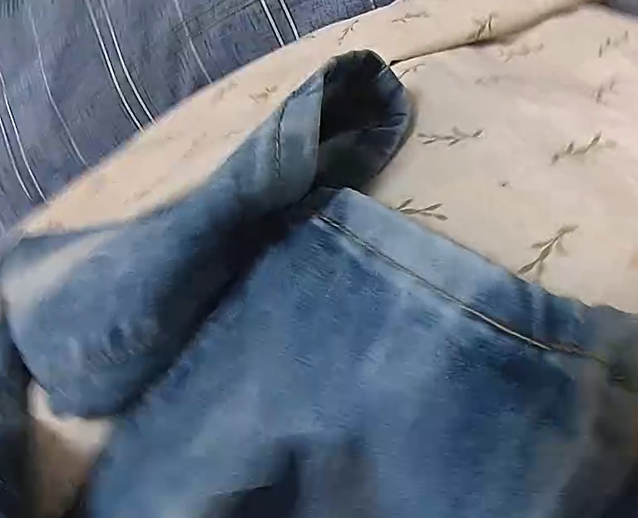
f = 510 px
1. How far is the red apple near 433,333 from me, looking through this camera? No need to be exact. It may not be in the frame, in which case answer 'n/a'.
n/a
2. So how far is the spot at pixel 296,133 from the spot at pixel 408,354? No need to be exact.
8cm
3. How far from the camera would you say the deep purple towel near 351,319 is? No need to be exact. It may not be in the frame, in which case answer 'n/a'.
n/a
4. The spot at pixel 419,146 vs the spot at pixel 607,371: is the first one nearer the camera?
no
